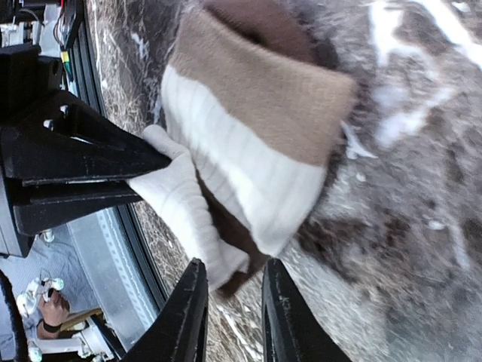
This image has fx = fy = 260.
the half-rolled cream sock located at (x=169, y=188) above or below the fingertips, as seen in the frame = above
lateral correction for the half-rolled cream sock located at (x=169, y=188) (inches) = 1.2 left
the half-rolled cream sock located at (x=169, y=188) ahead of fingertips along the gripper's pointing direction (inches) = 1.5
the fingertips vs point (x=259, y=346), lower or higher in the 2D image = higher
